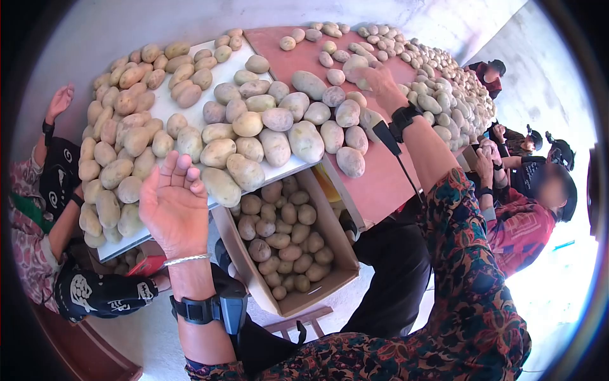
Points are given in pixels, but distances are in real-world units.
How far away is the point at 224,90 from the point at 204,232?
1.093 ft

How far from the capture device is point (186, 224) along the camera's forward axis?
0.197m

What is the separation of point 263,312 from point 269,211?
0.401 m

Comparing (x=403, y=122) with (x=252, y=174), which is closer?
(x=403, y=122)

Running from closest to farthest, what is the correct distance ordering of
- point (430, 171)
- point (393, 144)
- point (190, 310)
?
point (190, 310)
point (430, 171)
point (393, 144)

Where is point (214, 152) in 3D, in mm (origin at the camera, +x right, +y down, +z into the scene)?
(-167, -75, 328)

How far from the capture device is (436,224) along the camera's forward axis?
0.757ft

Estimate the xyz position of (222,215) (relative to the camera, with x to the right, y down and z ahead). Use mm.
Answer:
(-229, 64, 508)

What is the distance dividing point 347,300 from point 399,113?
761 millimetres

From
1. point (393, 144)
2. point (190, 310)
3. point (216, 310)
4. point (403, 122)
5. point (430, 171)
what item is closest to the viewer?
point (190, 310)

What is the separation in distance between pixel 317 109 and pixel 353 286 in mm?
719

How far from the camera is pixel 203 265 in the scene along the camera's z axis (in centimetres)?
20.6

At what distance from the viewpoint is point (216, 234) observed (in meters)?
0.677

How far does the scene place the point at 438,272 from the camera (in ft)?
0.655

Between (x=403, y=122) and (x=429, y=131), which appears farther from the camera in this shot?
(x=403, y=122)

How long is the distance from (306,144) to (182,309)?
1.147ft

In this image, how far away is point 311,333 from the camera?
0.612 metres

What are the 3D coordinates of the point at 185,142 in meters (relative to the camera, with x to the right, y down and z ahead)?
(-0.233, -0.099, 0.321)

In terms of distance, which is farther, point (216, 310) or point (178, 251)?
point (216, 310)

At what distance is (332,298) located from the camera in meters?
0.729

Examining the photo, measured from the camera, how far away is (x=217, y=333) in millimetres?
192

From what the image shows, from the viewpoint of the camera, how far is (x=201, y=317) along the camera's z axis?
7.05 inches

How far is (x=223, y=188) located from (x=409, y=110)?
1.122 ft
